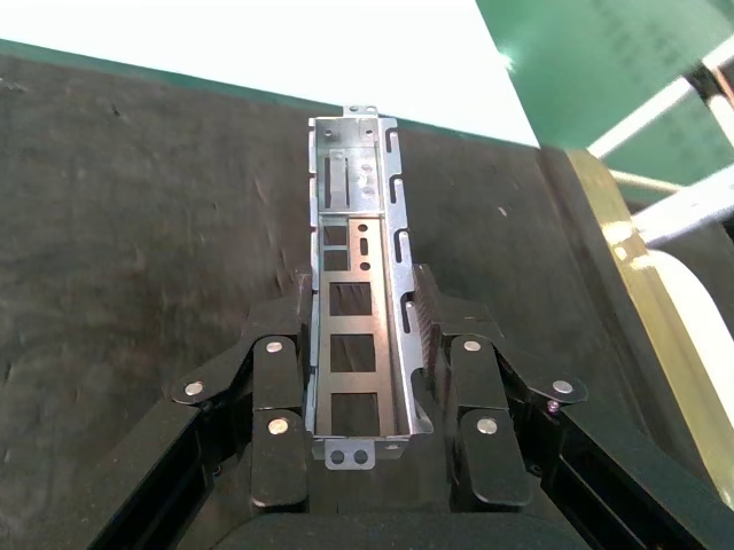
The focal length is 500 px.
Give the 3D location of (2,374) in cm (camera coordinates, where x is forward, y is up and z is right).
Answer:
(14.4, -3.0, -11.1)

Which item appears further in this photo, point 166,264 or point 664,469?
point 166,264

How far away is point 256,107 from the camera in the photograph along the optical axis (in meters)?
0.243

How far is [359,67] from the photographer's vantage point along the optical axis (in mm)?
306

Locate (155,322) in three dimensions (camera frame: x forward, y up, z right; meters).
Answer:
(0.176, -0.017, -0.077)

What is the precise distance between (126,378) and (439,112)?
0.255 m

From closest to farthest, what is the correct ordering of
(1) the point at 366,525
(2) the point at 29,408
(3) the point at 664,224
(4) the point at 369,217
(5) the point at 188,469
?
(1) the point at 366,525
(5) the point at 188,469
(2) the point at 29,408
(4) the point at 369,217
(3) the point at 664,224

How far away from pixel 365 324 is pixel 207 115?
131 mm

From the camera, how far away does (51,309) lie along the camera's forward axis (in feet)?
0.524

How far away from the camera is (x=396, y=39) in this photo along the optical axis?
13.39 inches

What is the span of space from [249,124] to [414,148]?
0.310ft

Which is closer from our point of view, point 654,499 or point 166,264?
point 654,499

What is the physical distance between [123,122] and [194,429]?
158 millimetres

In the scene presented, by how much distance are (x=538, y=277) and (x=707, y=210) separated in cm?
23.9

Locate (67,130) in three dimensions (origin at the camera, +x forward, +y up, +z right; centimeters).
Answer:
(18.9, 5.7, -11.8)

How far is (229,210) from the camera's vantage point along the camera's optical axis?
0.696 feet

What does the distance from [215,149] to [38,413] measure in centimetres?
12.9

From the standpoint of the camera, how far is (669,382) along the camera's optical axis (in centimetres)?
27.8

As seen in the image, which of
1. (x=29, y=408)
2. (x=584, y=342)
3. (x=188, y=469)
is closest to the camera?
(x=188, y=469)

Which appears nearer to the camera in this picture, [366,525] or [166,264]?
[366,525]

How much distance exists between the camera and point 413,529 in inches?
2.70

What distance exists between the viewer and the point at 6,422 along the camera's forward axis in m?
0.139

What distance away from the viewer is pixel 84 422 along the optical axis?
5.86 inches
